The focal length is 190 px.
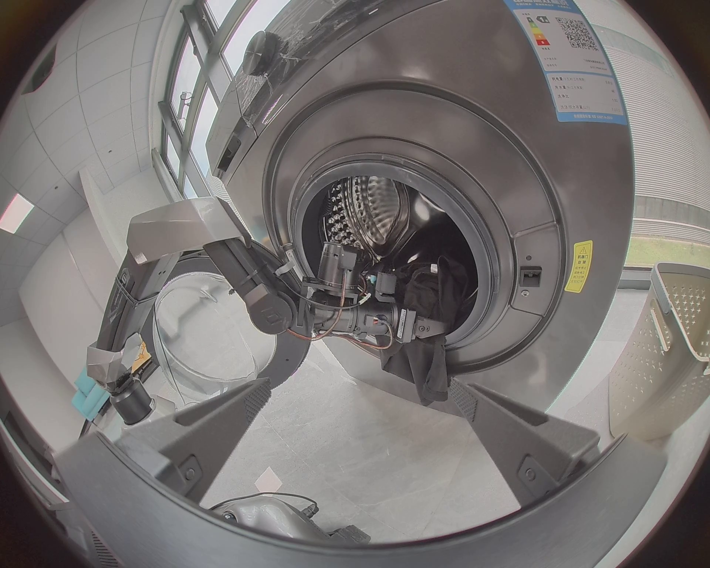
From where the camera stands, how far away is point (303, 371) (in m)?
0.796

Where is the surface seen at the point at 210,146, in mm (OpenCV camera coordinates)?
(-286, -271, 273)

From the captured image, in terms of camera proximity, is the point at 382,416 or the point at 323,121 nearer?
the point at 323,121

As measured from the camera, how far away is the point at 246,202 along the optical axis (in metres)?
0.326

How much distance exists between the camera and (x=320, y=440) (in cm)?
50.2

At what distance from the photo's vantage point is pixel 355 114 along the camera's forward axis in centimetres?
14.1

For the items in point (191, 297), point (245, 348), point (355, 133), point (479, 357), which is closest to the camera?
point (355, 133)

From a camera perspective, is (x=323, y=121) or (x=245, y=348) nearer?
(x=323, y=121)

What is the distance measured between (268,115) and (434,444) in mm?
725

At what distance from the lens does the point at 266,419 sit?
632mm

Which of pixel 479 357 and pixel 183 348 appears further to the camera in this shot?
pixel 183 348

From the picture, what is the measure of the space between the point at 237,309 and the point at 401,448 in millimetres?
534

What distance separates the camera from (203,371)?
0.378 meters

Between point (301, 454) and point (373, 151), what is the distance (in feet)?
2.515

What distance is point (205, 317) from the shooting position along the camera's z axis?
335 mm

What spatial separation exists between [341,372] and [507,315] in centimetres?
65.2

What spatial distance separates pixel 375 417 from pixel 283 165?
657 mm

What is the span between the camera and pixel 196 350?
35.4cm

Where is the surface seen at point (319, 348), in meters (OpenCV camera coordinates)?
(-0.172, 0.308, 0.881)

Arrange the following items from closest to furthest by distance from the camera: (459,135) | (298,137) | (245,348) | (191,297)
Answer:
(459,135) < (298,137) < (191,297) < (245,348)

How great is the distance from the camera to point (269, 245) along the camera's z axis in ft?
1.265

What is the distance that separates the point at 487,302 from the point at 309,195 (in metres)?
0.257

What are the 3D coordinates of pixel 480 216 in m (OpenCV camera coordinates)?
(0.112, -0.060, 0.147)
